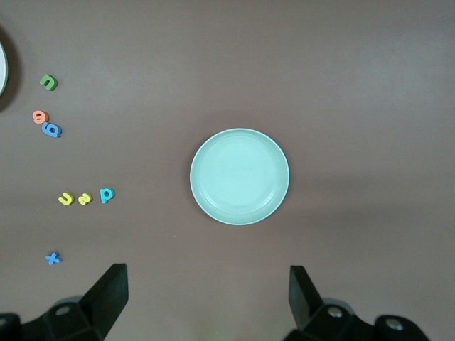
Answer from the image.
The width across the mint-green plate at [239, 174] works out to 7.8 inches.
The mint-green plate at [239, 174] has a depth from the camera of 22.4 inches.
